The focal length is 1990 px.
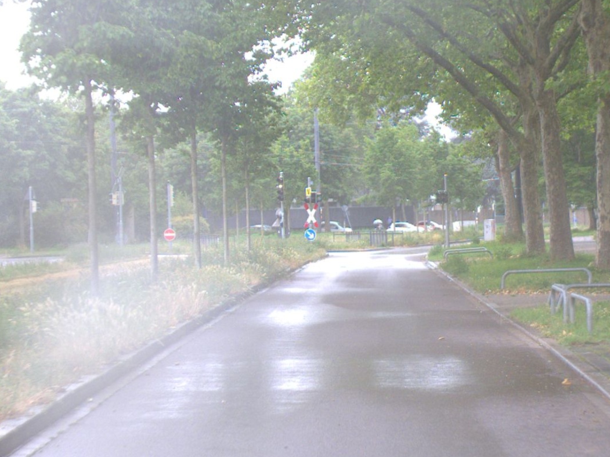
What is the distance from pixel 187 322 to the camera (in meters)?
24.7

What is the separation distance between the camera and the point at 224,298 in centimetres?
3031

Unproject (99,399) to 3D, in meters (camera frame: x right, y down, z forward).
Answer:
(-1.65, 1.37, 16.00)

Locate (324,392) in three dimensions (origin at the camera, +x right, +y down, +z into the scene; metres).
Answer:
(0.17, 1.40, 17.15)

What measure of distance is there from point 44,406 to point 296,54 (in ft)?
106

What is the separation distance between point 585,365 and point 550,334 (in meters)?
4.50

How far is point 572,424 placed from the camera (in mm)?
14209

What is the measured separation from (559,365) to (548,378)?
133 centimetres

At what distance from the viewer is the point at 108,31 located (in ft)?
77.4

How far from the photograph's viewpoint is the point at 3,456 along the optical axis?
38.8 ft

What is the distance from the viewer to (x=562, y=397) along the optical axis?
16.4 meters

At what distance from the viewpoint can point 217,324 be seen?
26282mm

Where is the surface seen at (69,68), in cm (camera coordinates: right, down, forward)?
(-272, -183, 2302)

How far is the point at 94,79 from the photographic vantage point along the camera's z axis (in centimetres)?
2302

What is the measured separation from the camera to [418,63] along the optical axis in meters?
60.5
